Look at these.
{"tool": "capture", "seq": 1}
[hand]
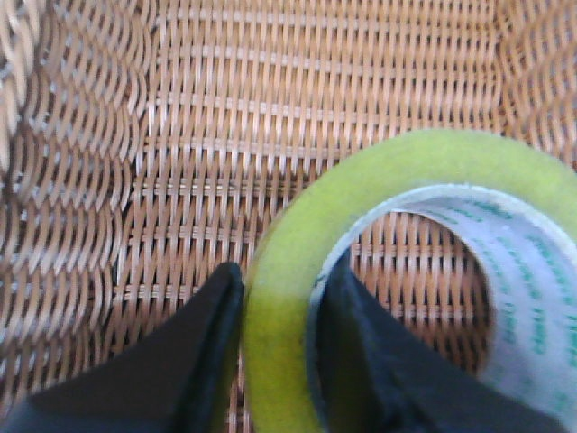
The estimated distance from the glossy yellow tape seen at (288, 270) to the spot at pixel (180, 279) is 80 mm.
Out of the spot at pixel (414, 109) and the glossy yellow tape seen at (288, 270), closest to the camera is the glossy yellow tape seen at (288, 270).
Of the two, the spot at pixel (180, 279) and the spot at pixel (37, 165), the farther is the spot at pixel (180, 279).
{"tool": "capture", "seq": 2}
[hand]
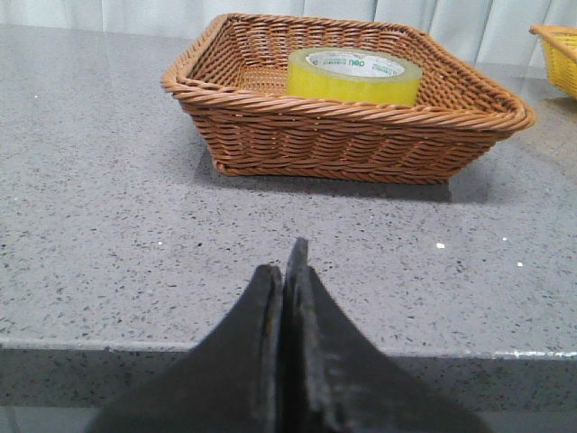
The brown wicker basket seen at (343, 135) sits 277 mm from the camera.
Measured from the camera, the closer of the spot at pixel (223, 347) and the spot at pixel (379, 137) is the spot at pixel (223, 347).
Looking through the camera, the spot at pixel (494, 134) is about 276 mm away.
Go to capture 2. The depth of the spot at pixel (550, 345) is 198 mm.
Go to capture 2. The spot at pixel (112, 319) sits 190 mm from the camera.
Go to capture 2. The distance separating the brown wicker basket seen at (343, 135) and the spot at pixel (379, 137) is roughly 23 mm.
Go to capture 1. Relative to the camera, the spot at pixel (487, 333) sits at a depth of 183 mm.
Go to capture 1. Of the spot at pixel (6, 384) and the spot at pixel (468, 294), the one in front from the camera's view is the spot at pixel (6, 384).
